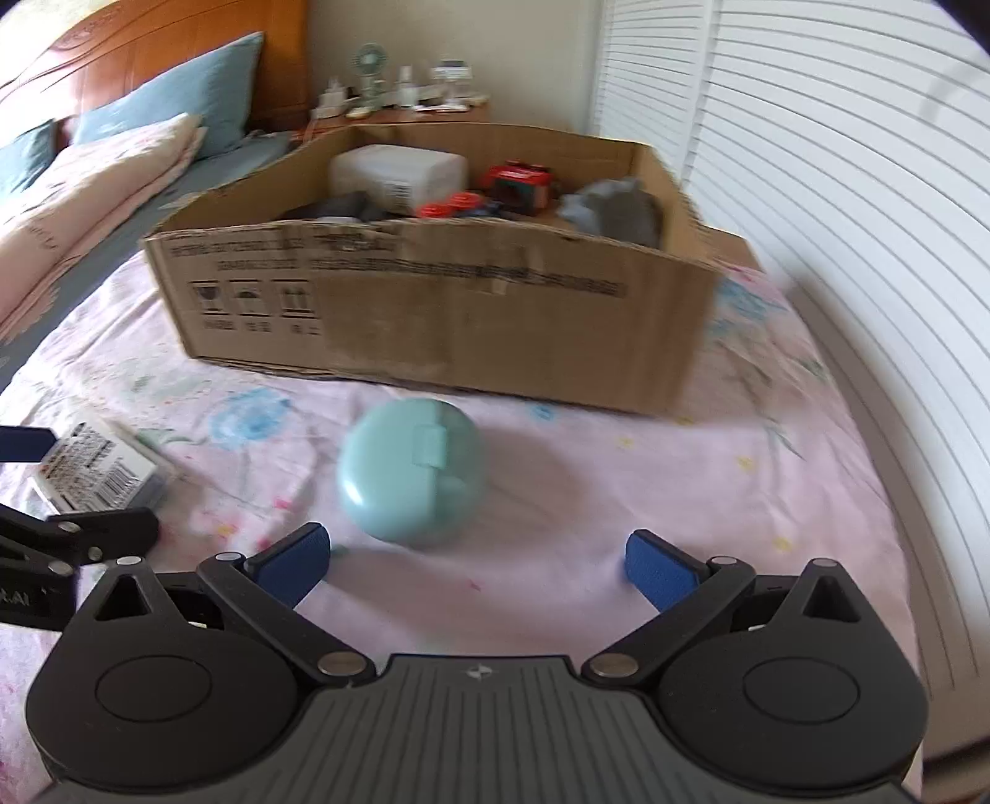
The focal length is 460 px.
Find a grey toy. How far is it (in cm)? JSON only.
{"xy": [619, 211], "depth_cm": 21.4}
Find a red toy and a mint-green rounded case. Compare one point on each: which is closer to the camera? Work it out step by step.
Red toy: at (520, 183), depth ≈ 30.1 cm
Mint-green rounded case: at (412, 470), depth ≈ 13.0 cm
Comparison: 13.0 < 30.1
Answer: mint-green rounded case
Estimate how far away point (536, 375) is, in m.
0.18
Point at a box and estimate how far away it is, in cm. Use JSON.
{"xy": [446, 316], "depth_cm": 17.1}
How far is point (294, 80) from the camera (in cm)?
92.1
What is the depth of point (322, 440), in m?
0.18
